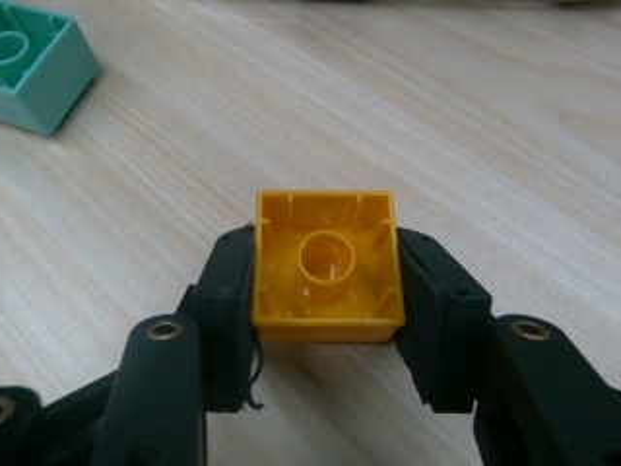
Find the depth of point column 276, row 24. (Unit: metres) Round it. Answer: 0.16 m
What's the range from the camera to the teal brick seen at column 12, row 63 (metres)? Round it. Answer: 0.12 m
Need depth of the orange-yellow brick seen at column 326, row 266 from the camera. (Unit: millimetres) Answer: 96 mm
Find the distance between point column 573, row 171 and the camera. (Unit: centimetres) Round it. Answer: 13 cm
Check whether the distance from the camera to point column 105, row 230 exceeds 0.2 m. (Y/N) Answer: N
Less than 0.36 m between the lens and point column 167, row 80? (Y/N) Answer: Y
